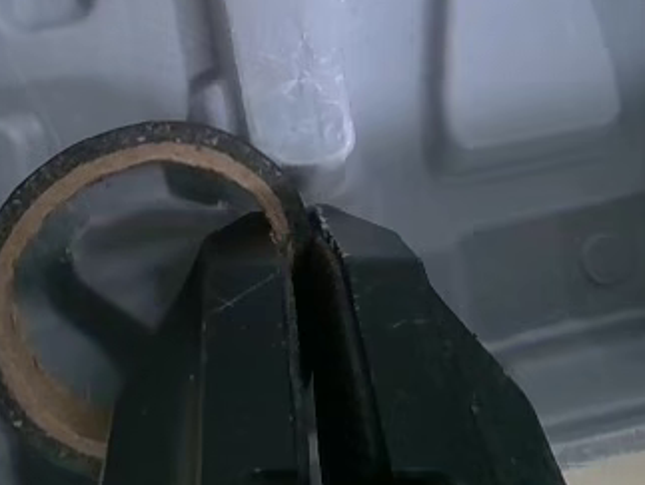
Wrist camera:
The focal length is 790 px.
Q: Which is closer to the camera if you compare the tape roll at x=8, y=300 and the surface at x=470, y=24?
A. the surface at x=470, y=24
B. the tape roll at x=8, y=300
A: B
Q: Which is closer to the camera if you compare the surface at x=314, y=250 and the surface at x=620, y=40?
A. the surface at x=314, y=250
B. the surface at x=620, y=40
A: A
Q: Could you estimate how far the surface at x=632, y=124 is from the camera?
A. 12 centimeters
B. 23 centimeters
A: A
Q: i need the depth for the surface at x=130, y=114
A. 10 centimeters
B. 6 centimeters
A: A
